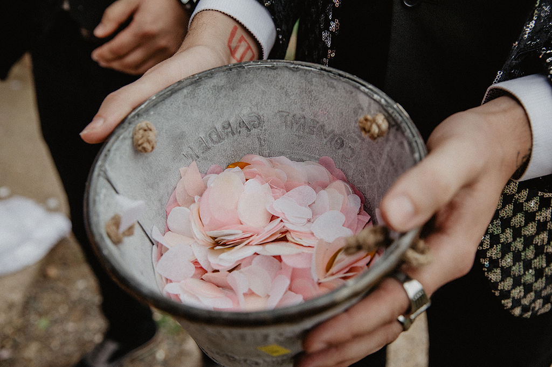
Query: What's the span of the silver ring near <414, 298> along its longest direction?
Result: About 2.7 cm
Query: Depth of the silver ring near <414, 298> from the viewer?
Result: About 25.1 cm
